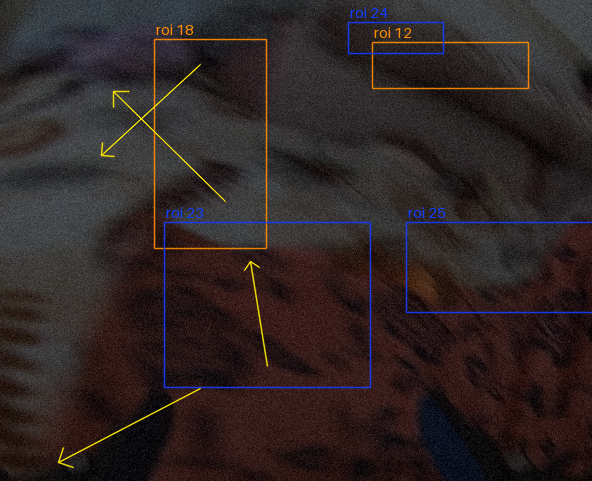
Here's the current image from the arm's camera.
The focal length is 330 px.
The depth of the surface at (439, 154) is 60.9 cm.
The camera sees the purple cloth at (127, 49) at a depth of 43.6 cm.
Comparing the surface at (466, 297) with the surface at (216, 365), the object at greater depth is the surface at (466, 297).
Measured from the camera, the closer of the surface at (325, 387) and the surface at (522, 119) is the surface at (325, 387).
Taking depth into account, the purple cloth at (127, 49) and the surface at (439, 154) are 59.9 cm apart.
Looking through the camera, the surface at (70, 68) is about 45.0 cm away.
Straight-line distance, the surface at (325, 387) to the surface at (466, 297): 21.5 cm.
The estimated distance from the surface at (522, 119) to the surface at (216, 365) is 70.0 cm.
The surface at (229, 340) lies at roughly 18.2 cm from the camera.
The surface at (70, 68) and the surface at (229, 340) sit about 60.2 cm from each other.
